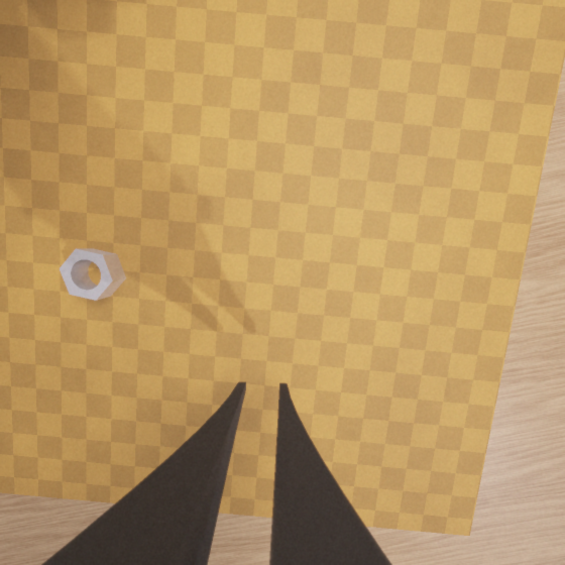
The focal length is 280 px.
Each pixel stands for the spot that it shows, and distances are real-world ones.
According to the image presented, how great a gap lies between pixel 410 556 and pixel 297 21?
33.6cm

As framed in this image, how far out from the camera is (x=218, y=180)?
160mm

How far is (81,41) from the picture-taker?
0.152m

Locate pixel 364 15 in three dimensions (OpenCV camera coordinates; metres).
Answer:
(0.043, -0.140, 0.149)

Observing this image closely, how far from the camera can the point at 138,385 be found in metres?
0.177

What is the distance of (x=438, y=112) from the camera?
0.506ft

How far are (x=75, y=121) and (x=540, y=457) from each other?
1.137 feet

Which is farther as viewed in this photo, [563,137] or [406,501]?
[406,501]

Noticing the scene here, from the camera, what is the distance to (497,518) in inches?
7.37

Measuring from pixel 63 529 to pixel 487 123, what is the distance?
367 mm

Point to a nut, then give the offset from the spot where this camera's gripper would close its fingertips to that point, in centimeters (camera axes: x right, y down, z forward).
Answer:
(81, 274), offset (-10.6, -5.7, 1.9)

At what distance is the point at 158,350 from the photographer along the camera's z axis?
17.3cm

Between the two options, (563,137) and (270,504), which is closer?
(563,137)

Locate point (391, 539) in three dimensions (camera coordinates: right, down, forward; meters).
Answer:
(0.074, 0.173, 0.190)

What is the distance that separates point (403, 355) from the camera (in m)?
0.172

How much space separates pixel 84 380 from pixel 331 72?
23.2cm

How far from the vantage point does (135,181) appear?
161mm

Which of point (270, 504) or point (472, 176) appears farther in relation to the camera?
point (270, 504)
